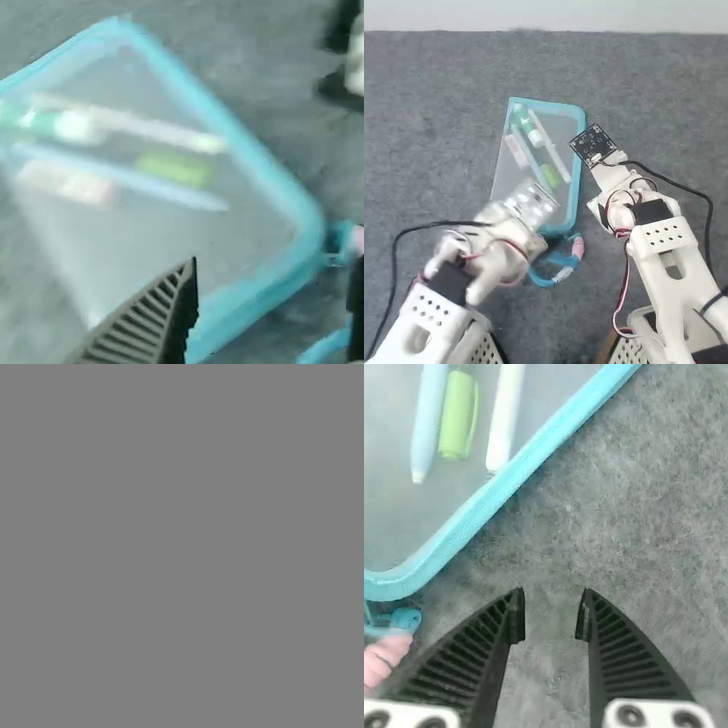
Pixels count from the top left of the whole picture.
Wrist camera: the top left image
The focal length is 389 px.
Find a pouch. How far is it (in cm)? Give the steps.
Position in the image: (138, 176)
Edge pixels: (45, 253), (248, 132)
Size in pixels = √((248 - 45)² + (253 - 132)²) = 236 px
Physical size ≈ 13.7 cm
Distance = focal length × physical size / size in pixels = 389 × 13.7 / 236 = 22.6 cm
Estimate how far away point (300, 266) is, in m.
0.18
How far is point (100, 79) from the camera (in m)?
0.26
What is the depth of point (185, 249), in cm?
20.6
